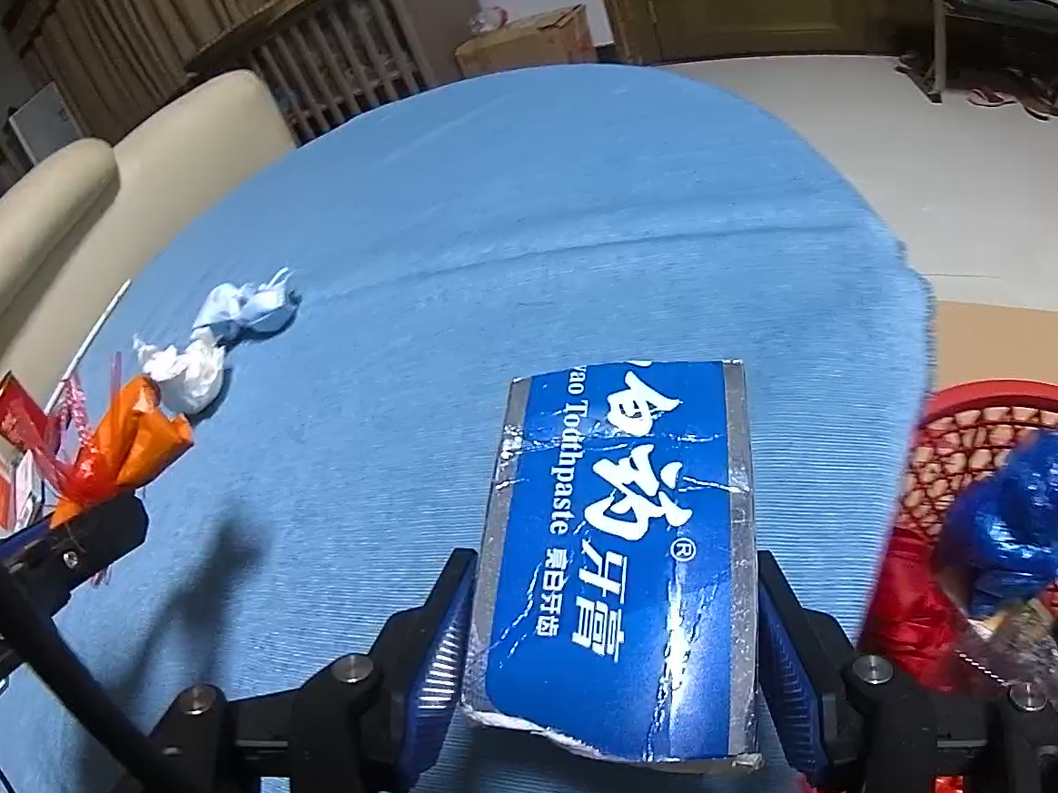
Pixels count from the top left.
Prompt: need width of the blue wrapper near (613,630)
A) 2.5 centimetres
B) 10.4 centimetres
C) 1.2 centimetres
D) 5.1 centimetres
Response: D

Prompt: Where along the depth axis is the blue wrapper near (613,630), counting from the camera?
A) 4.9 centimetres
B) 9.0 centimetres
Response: B

